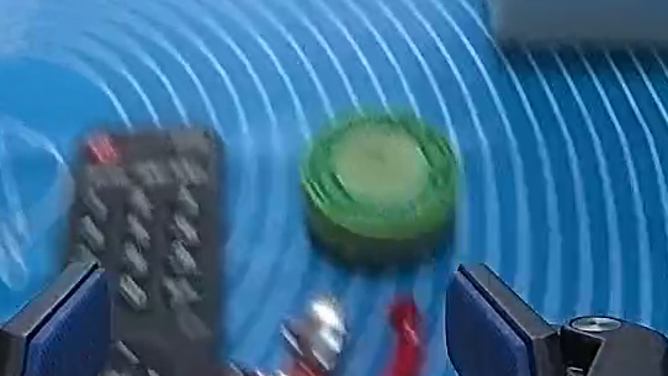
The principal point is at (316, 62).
> in camera coordinates (x right, y down, z forward), what is the position of the black remote? use centimetres.
-4.1, 5.2, 25.9
> Where is the green round disc located with respect to the camera? Answer as x, y, z in centimetres, with axes x right, y down, z forward.
2.6, 3.3, 27.4
